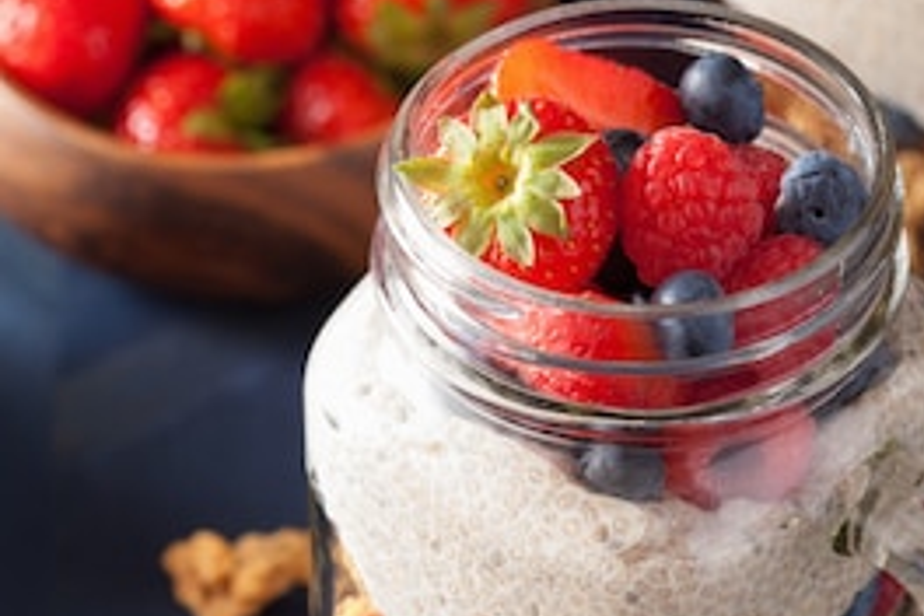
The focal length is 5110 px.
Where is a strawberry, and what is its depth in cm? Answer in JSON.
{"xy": [523, 190], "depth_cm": 62.2}
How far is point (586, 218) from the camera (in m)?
0.631
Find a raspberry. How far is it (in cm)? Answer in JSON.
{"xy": [687, 204], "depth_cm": 63.2}
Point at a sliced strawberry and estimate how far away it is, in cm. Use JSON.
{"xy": [586, 85], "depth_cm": 65.4}
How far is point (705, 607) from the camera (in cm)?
63.2
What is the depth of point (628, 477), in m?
0.628
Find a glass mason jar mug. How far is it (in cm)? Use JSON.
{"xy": [656, 547], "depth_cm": 62.9}
